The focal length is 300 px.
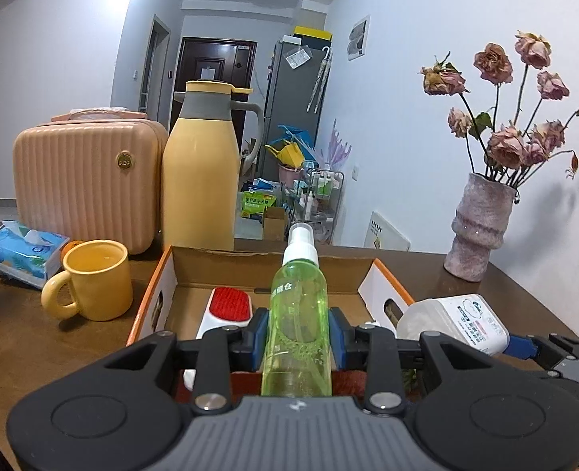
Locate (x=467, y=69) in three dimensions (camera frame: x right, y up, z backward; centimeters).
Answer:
(67.0, 63.4, -86.0)

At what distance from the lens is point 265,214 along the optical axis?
228.3 centimetres

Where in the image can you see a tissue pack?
(24, 252)

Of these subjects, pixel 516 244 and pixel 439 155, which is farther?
pixel 439 155

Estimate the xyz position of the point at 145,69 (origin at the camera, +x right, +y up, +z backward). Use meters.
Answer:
(-1.721, 1.956, -2.852)

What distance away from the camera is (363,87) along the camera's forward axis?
186.7 centimetres

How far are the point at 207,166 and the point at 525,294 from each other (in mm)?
788

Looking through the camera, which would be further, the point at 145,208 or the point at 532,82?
the point at 532,82

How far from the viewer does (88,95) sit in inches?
79.08

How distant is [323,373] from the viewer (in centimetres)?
11.5

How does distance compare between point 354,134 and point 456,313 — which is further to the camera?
point 354,134

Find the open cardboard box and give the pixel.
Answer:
(268, 268)

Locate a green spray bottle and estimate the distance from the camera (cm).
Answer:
(298, 314), 13.4 cm

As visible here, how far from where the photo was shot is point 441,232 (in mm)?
1048

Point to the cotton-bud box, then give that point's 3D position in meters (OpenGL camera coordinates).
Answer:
[457,322], at (0.120, -0.062, -0.184)

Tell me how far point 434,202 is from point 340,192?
1065 mm

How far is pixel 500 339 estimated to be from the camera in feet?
0.596

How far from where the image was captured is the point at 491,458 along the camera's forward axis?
3.4 centimetres

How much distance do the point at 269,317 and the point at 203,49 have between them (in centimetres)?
481.2

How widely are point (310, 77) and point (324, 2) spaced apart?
1.244 meters

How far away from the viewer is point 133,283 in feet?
1.394

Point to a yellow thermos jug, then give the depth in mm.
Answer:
(202, 174), 457 mm

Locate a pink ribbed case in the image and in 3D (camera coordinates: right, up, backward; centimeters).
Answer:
[84,178], at (-34.2, 9.6, -40.7)
